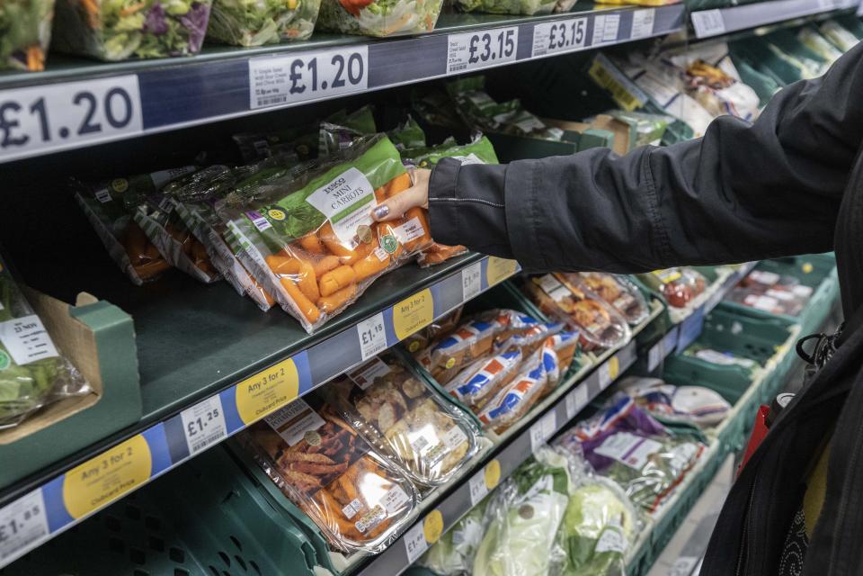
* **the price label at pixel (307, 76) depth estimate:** 105 centimetres
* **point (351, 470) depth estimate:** 127 centimetres
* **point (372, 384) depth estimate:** 136 centimetres
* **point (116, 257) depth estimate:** 123 centimetres
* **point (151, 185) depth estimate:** 126 centimetres
